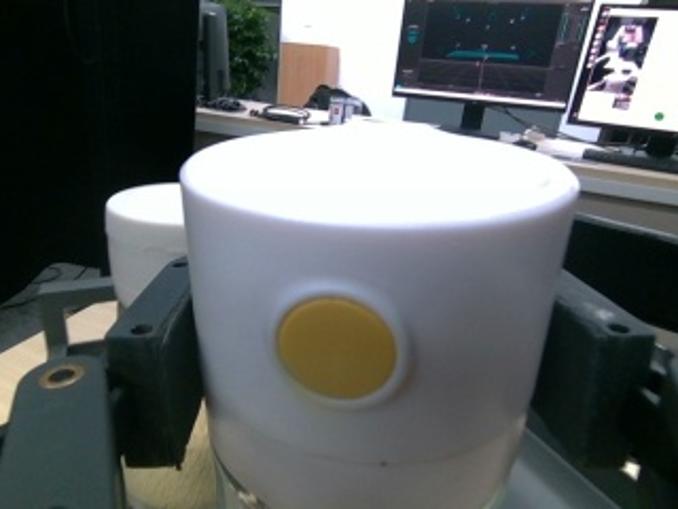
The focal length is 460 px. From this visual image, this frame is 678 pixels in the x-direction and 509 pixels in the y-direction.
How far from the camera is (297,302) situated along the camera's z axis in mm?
59

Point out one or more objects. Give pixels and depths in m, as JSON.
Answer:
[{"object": "lid", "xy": [380, 276], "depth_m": 0.056}]

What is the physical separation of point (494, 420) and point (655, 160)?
5.510 feet

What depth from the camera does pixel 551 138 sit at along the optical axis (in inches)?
67.14

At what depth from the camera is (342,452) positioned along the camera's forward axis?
0.220 feet

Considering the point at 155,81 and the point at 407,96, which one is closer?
the point at 155,81

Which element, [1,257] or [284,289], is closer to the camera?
[284,289]

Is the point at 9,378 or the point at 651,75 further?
the point at 651,75

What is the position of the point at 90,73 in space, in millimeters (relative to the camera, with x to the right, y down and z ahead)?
(-749, -545, 1341)

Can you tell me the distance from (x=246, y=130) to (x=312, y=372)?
163.8 centimetres

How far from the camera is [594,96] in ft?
4.951

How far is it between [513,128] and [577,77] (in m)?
0.306

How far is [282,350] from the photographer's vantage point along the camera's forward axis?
62mm

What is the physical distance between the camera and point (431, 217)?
5.5cm

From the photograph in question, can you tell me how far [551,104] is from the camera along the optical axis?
5.253 feet

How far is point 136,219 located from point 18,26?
1534 mm

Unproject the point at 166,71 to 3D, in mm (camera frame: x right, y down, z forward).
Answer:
(-514, -545, 1340)

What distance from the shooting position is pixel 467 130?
1.766 m
